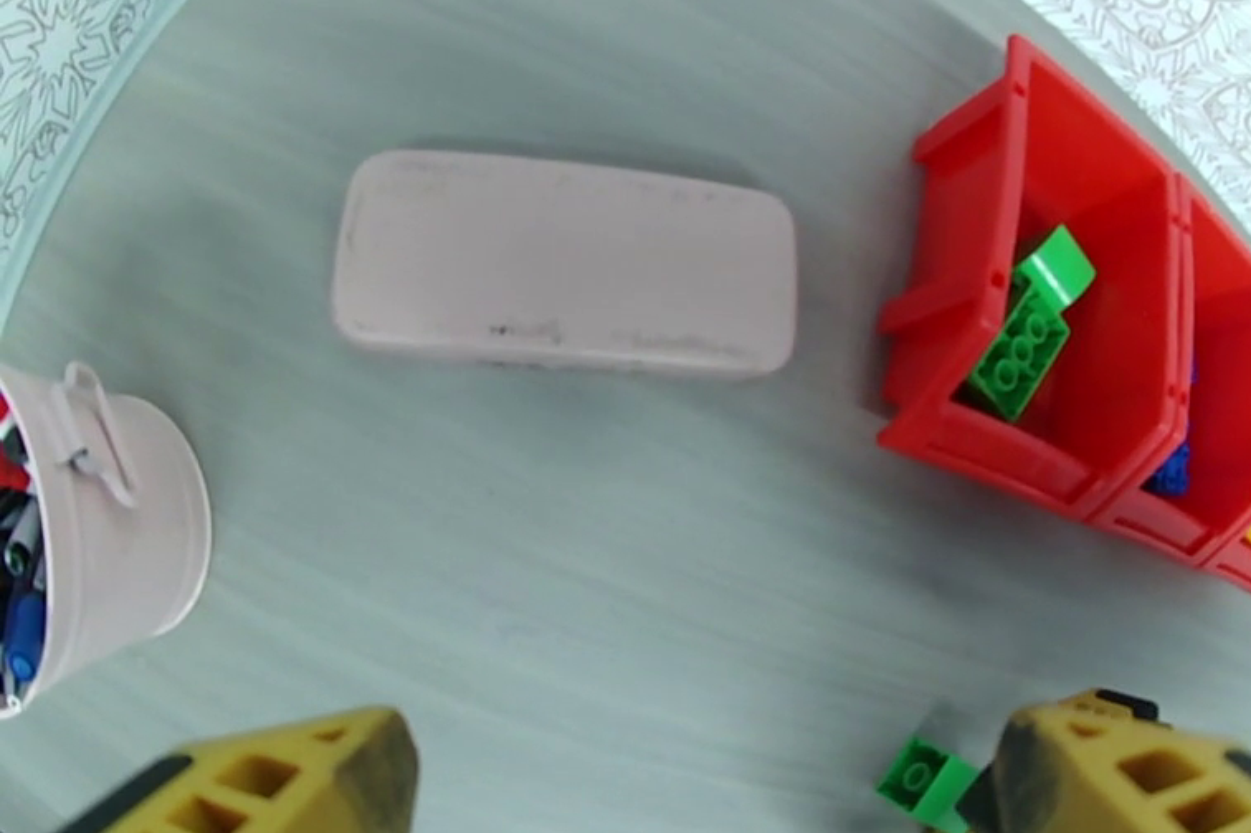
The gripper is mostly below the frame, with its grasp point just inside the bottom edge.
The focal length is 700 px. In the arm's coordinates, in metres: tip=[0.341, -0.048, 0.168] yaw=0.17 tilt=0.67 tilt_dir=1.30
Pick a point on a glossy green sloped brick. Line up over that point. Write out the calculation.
Glossy green sloped brick: at (1058, 270)
Spot straight below the gripper: (555, 609)
Error right in the image: about 0.222 m
Error up in the image: about 0.145 m
Image right, in the arm's axes = (cos(yaw), sin(yaw)) = (cos(0.17), sin(0.17)) = (0.986, 0.169)
Image up, in the arm's axes = (-sin(yaw), cos(yaw)) = (-0.169, 0.986)
Move = error right * image right + error up * image up = 0.222 * (0.986, 0.169) + 0.145 * (-0.169, 0.986) = (0.194, 0.180) m
Target = tip + move = (0.341, -0.048) + (0.194, 0.180) = (0.535, 0.132) m
Distance to move = sqrt(0.194^2 + 0.180^2) = 0.265 m
Lined up before the move (within 0.02 m)? 0.265 >= 0.02, so no
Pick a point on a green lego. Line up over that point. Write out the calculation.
Green lego: at (924, 782)
Spot straight below the gripper: (555, 609)
Error right in the image: about 0.150 m
Error up in the image: about -0.086 m
Image right, in the arm's axes = (cos(yaw), sin(yaw)) = (cos(0.17), sin(0.17)) = (0.986, 0.169)
Image up, in the arm's axes = (-sin(yaw), cos(yaw)) = (-0.169, 0.986)
Move = error right * image right + error up * image up = 0.150 * (0.986, 0.169) + (-0.086) * (-0.169, 0.986) = (0.162, -0.059) m
Target = tip + move = (0.341, -0.048) + (0.162, -0.059) = (0.503, -0.107) m
Distance to move = sqrt(0.162^2 + (-0.059)^2) = 0.172 m
Lined up before the move (within 0.02 m)? 0.172 >= 0.02, so no
